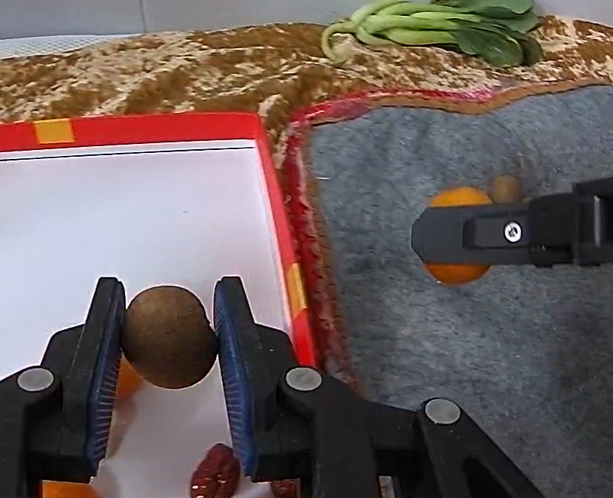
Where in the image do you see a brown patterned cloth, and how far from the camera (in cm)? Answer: (161, 84), 31.2cm
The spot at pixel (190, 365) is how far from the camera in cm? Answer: About 10.5cm
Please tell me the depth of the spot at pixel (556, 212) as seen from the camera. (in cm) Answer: About 11.6cm
